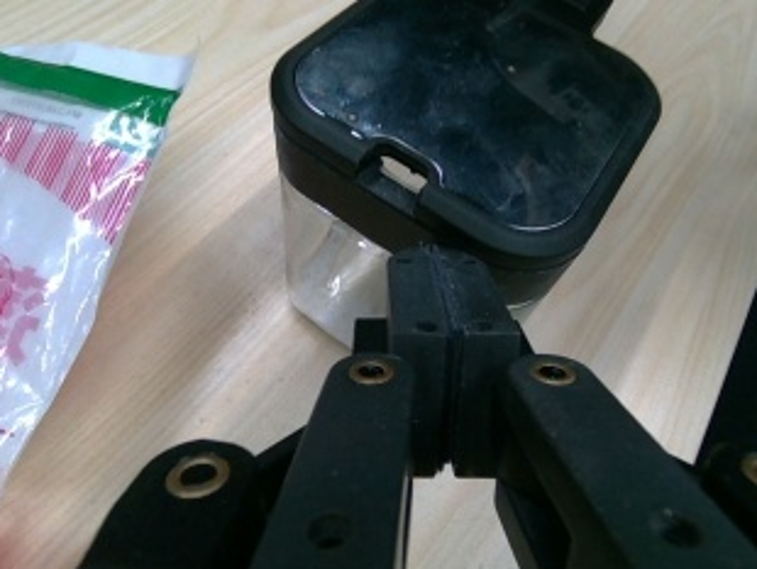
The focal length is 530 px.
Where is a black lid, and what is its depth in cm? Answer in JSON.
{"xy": [477, 91], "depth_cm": 11.0}
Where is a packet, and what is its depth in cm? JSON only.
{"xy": [20, 130], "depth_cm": 14.2}
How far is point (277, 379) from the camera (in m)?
0.166
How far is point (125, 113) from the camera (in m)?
0.145
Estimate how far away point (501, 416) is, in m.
0.079
